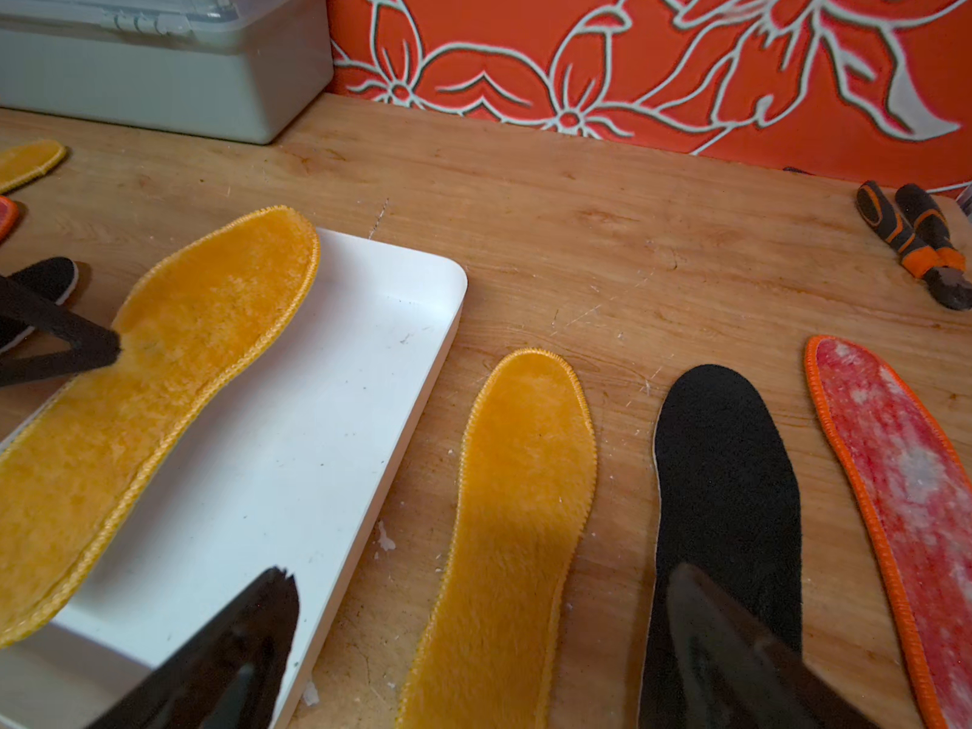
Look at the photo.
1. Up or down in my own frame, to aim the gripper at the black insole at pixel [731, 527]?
down
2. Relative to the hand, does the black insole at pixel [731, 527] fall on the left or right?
right
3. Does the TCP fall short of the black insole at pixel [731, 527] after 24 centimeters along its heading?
no
